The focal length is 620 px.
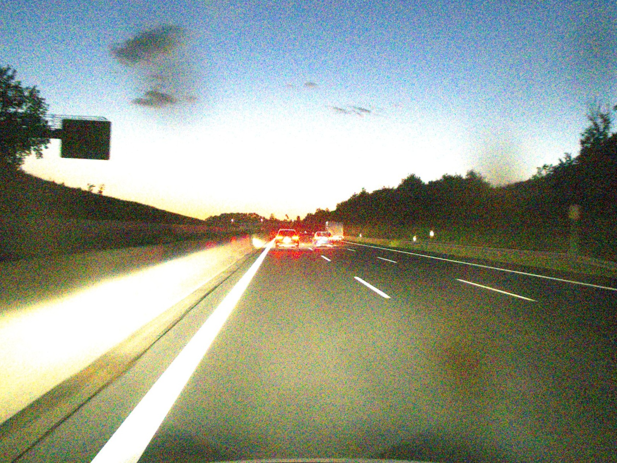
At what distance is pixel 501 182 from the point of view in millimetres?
79075

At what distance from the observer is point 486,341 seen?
905 centimetres

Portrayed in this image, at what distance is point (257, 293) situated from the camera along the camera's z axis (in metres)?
15.2

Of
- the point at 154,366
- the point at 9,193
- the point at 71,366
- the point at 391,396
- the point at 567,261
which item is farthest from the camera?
the point at 9,193

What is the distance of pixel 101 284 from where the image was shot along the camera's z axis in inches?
324

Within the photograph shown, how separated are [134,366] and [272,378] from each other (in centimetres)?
169

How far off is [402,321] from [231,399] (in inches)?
226

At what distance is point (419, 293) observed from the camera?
1588 centimetres

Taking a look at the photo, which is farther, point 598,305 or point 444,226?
point 444,226

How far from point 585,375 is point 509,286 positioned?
39.5ft

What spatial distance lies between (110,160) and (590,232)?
112 feet

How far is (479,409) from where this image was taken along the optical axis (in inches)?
222

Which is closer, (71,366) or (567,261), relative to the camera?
(71,366)

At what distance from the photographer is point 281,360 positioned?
7544 mm

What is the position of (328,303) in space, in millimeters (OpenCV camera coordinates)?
(436, 1487, 13623)

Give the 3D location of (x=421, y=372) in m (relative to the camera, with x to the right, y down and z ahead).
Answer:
(1.27, 1.51, 7.04)

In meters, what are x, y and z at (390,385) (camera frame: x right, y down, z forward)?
(0.84, 1.49, 6.35)

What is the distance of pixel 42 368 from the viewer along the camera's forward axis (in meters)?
5.83

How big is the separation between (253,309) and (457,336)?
4393mm

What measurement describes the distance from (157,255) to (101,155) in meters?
38.6

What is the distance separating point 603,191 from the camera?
45692 mm

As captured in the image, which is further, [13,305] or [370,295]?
[370,295]

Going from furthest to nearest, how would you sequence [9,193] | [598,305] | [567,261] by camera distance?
[9,193] > [567,261] > [598,305]
